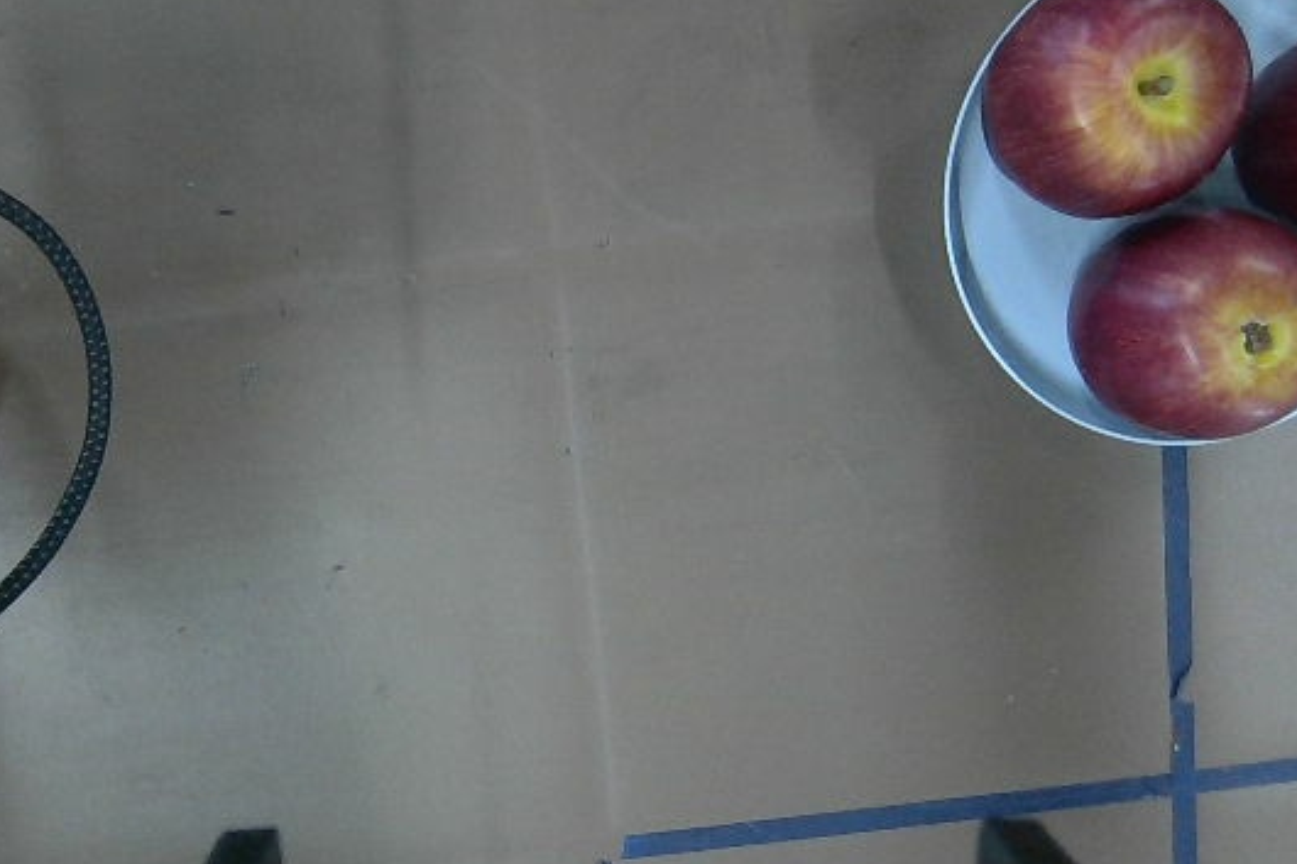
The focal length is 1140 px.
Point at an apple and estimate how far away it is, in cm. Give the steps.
Position in the image: (1117, 84)
Edge pixels: (1030, 6), (1202, 178)
Apparent size = √((1202 − 1030)² + (178 − 6)²) = 243 px
Real size ≈ 7.7 cm
Distance from the camera = focal length × real size ÷ apparent size = 1140 × 7.7 ÷ 243 = 36.1 cm
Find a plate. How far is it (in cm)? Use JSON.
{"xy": [1014, 250], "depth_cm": 41.9}
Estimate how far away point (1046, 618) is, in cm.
44.8
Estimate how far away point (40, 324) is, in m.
0.424
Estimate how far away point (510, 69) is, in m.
0.415
